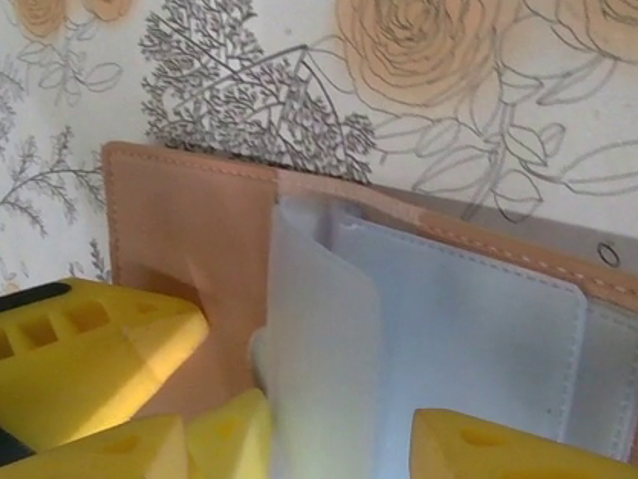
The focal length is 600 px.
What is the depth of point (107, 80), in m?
0.19
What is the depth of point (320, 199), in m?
0.14
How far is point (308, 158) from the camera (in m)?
0.14
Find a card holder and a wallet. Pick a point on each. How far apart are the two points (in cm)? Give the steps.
Card holder: pixel (476, 342), depth ≈ 11.9 cm
Wallet: pixel (357, 303), depth ≈ 12.3 cm
Offset in the image plane ≈ 2.5 cm
Depth offset = 12.3 - 11.9 = 0.4 cm
Straight-line distance = √(offset in the image plane² + depth offset²) = √(2.5² + 0.4²) = 2.5 cm
